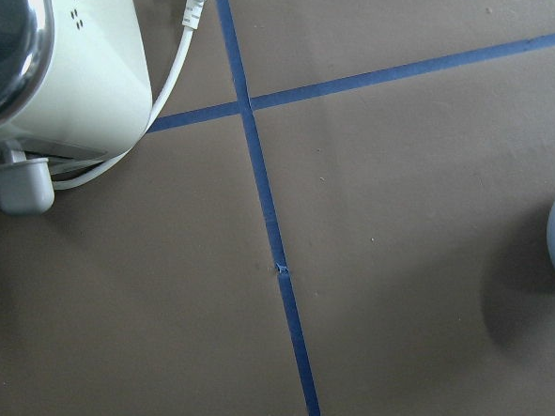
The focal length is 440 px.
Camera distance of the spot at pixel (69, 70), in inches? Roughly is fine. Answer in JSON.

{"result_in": 7}

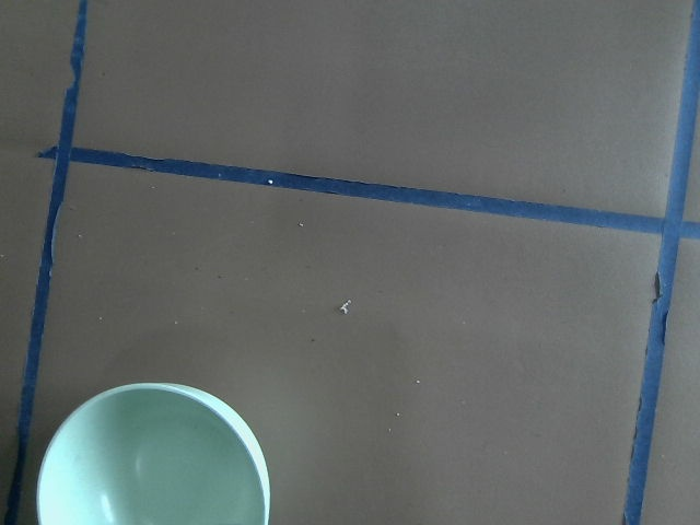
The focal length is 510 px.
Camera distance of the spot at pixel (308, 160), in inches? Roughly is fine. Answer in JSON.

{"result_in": 13}

